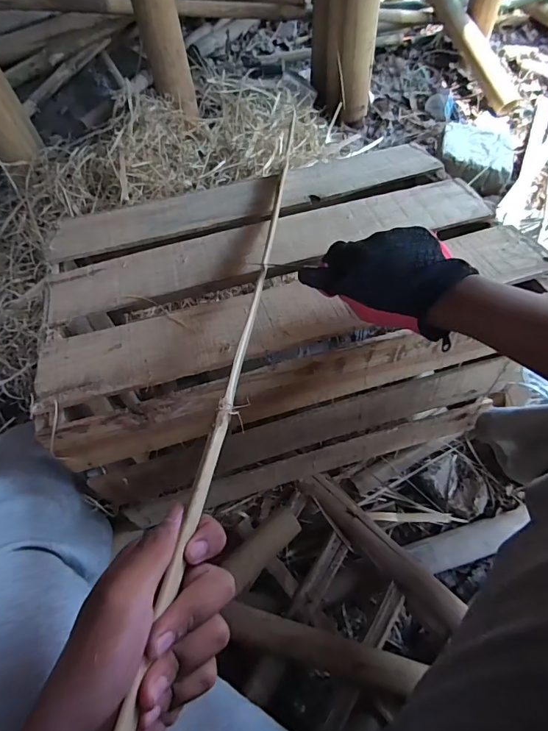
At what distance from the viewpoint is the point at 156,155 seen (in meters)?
0.99

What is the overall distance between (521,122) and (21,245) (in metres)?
1.51

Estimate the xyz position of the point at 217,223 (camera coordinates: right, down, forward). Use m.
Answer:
(-0.080, -0.200, 0.569)

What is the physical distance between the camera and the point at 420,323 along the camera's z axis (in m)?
0.37

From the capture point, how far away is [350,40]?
1.09 metres

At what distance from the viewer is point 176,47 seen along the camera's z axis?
3.238ft

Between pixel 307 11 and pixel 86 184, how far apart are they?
0.88 m

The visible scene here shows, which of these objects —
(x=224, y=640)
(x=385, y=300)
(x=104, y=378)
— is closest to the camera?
(x=224, y=640)

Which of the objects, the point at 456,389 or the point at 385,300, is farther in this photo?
the point at 456,389

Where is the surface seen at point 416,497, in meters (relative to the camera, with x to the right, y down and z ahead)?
(0.251, 0.230, 0.748)

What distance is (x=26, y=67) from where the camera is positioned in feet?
3.89

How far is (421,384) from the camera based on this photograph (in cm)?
56.0

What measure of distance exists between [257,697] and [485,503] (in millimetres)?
457

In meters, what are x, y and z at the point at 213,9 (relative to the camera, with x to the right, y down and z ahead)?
(-0.176, -1.044, 1.149)

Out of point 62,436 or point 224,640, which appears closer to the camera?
point 224,640

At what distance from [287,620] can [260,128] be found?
3.648 feet

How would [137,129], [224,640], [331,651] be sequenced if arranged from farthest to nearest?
1. [137,129]
2. [331,651]
3. [224,640]

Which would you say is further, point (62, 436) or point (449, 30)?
point (449, 30)

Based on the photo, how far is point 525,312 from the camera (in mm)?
330

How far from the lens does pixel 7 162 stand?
3.101ft

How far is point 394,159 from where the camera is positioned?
0.63 metres

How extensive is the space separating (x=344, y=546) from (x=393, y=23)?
1666 millimetres

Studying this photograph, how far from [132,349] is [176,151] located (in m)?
0.78
